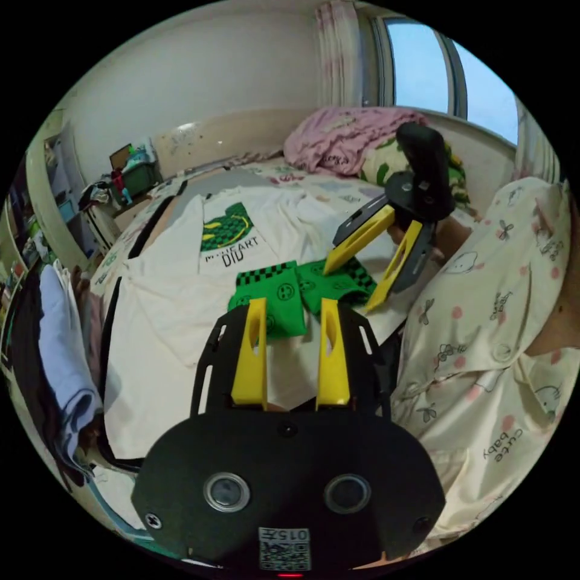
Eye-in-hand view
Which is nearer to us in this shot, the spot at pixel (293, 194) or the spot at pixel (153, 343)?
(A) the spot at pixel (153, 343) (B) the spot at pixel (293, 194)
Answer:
(A) the spot at pixel (153, 343)
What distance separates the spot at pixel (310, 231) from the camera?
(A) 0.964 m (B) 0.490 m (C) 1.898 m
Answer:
(B) 0.490 m
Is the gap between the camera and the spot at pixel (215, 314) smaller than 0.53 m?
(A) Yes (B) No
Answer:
(A) Yes
